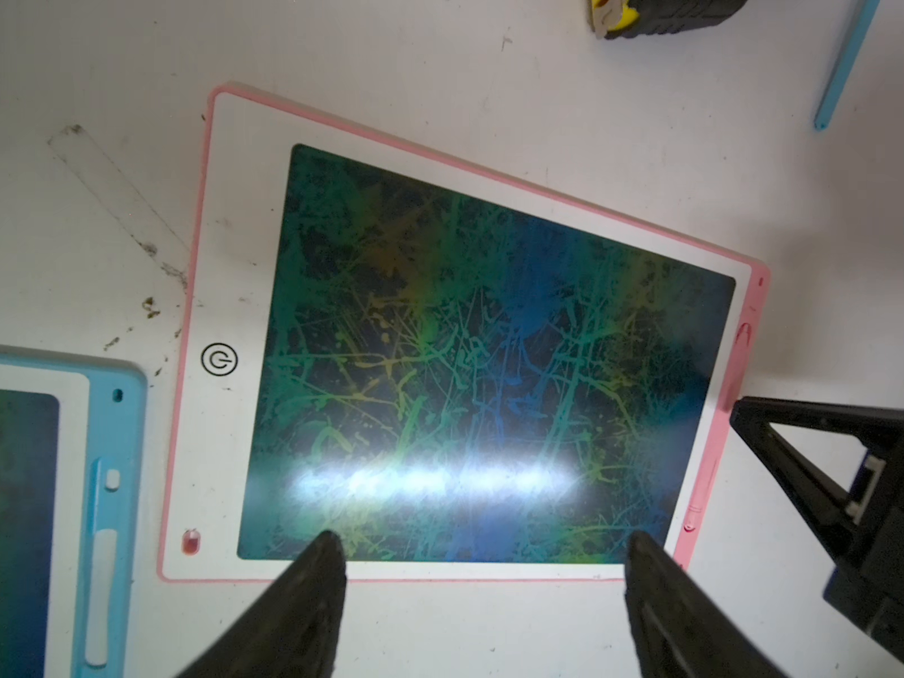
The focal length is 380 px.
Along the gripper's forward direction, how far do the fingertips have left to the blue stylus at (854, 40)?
Approx. 20.3 cm

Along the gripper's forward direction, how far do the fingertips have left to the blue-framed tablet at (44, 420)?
Approx. 5.1 cm

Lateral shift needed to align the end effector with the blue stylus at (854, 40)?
21.2 cm to the right

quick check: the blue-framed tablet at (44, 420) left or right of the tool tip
Left

